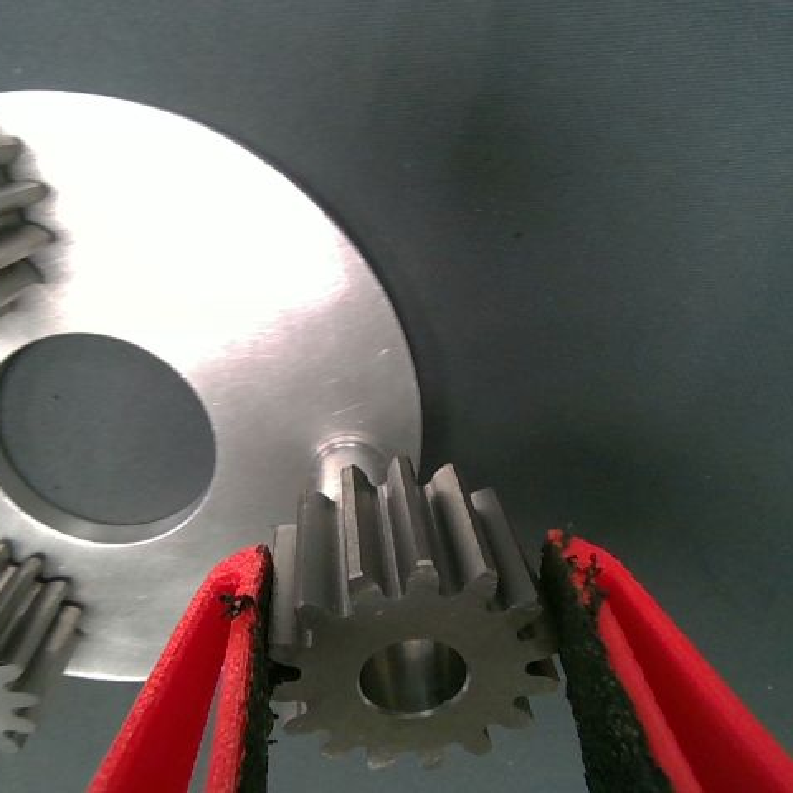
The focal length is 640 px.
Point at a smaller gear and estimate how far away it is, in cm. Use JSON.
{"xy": [410, 636], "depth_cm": 8.3}
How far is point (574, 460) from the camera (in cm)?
14.9
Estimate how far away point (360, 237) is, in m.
0.125
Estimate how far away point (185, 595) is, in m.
0.152
